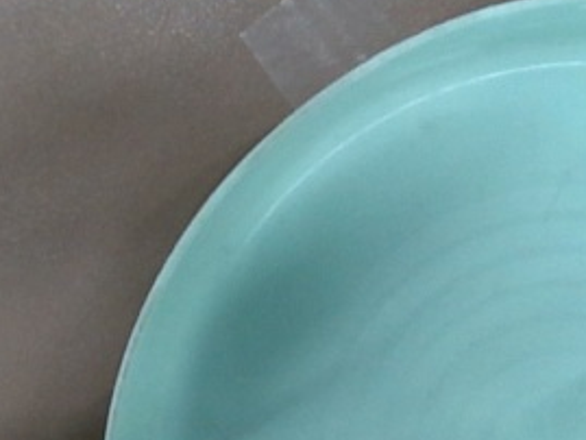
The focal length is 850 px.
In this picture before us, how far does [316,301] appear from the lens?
162mm

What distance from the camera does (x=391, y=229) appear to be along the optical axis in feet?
0.53

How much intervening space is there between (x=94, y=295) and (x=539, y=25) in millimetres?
94

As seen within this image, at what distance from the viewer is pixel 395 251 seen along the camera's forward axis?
0.532 feet

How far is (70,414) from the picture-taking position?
0.522ft

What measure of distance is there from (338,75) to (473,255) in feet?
0.14

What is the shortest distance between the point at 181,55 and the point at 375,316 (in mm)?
61

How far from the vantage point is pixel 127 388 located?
157mm

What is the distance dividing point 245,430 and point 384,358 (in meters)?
0.03

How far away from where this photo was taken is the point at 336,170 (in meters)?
0.16

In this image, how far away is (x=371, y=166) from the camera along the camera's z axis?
0.16m

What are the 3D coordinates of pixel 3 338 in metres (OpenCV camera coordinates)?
(-0.055, 0.022, 0.155)

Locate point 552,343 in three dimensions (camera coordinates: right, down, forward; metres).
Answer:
(0.051, 0.024, 0.169)

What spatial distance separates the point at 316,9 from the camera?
0.505 feet

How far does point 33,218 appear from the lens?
15.2cm

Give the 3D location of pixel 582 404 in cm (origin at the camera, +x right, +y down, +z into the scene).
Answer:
(5.8, 3.7, 17.2)
